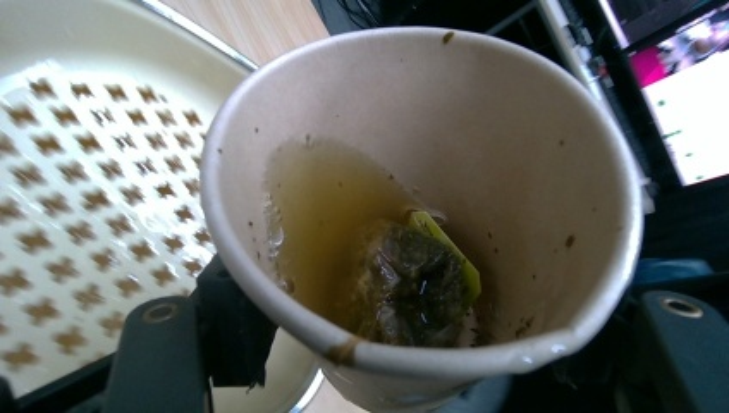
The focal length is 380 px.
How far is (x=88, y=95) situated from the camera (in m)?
0.228

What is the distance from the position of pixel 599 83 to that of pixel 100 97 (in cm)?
161.3

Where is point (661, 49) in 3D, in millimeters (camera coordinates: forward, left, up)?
(1475, -1182, 624)

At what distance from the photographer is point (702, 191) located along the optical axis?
1596 millimetres

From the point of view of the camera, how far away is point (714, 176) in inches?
59.94

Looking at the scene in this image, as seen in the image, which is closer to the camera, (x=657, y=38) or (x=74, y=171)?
(x=74, y=171)

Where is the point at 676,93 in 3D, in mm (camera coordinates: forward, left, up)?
(1496, -1261, 453)

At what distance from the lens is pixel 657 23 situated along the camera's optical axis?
145.4 cm

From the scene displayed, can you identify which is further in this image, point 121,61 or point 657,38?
point 657,38

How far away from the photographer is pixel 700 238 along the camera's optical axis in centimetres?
167.6

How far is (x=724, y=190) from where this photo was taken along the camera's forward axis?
61.03 inches

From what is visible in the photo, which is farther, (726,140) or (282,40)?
(726,140)

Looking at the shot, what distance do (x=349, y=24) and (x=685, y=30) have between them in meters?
1.343

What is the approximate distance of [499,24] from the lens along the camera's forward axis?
5.505ft

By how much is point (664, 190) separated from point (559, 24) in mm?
940

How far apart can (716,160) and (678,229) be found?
36.1 centimetres

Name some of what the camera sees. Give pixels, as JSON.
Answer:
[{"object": "soggy tea bag", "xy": [416, 281]}, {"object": "paper cup", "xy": [430, 207]}]

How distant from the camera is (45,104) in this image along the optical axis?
8.33 inches
